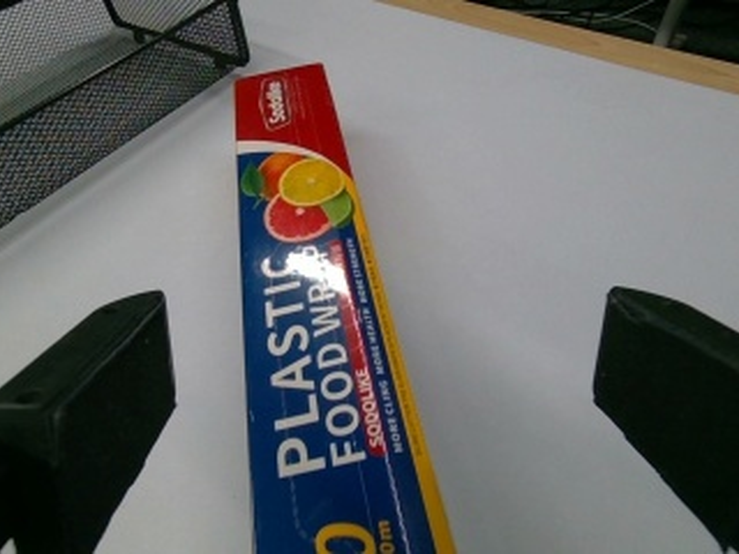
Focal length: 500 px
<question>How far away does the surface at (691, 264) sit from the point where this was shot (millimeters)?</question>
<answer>~254 millimeters</answer>
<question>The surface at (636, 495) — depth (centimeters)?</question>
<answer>~19.2 centimeters</answer>
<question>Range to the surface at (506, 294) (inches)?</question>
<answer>~9.8 inches</answer>
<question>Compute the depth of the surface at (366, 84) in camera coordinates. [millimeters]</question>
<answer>~366 millimeters</answer>
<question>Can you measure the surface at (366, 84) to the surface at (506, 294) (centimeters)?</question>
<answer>~20.3 centimeters</answer>
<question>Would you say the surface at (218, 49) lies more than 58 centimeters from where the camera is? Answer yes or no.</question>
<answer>no</answer>
